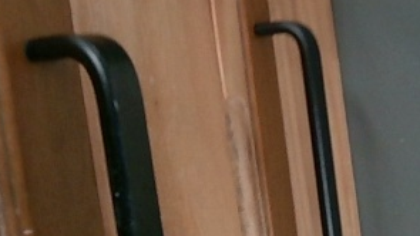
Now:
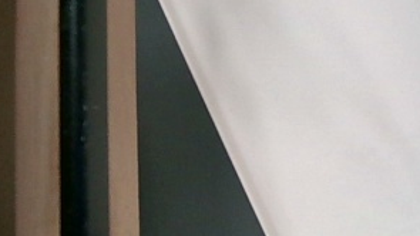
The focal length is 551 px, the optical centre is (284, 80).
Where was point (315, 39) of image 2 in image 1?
out of view
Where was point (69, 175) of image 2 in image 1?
moved
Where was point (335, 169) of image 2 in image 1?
out of view
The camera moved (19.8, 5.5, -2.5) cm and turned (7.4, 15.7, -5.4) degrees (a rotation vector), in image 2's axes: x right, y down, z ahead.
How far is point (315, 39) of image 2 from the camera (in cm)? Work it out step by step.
In image 1: out of view, so can't triangulate
Depth by eye ≈ 37.8 cm
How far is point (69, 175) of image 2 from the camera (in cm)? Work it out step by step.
In image 1: it moved, so can't triangulate
Depth by eye ≈ 12.5 cm
